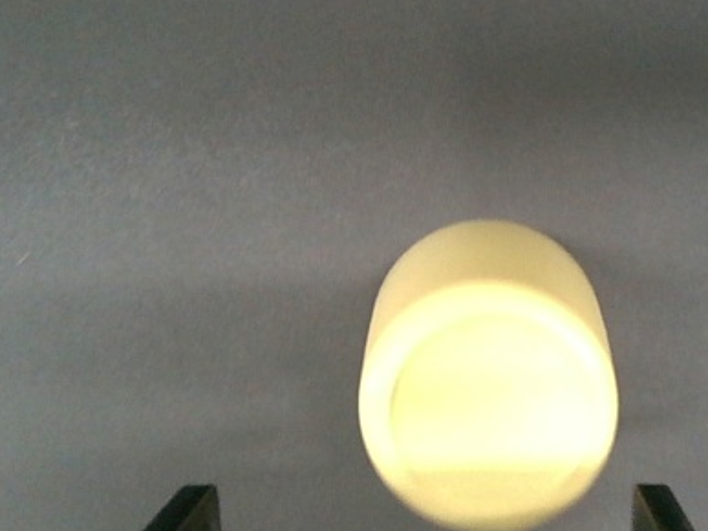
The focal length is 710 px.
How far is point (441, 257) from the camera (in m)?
0.188
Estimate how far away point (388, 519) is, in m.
0.249
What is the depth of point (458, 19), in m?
0.231
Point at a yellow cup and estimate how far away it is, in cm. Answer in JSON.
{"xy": [487, 381], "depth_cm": 15.4}
